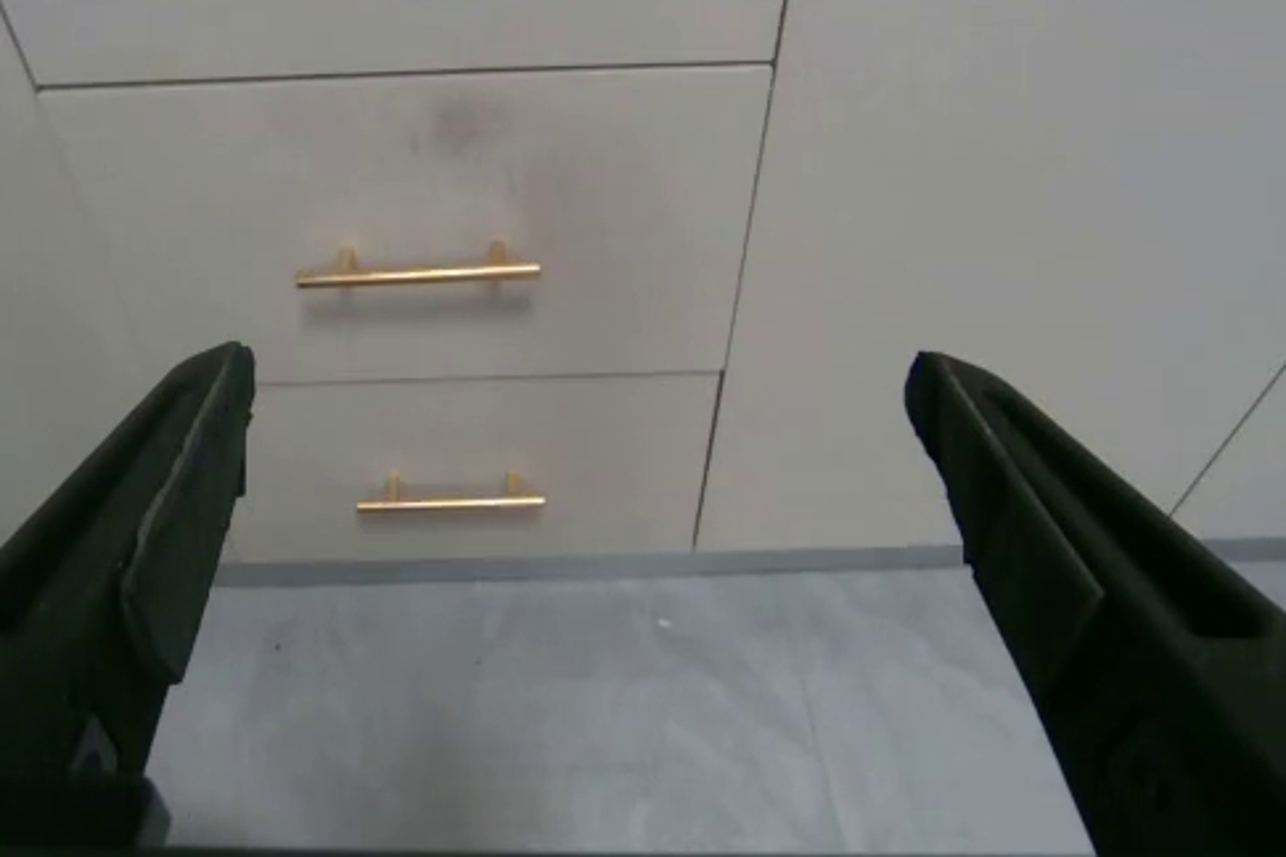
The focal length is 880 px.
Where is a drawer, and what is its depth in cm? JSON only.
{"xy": [583, 167], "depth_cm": 52.2}
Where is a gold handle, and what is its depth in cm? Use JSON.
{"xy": [501, 268], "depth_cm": 54.4}
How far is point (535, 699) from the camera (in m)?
0.777
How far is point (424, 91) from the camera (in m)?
0.485
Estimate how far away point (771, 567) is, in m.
0.861
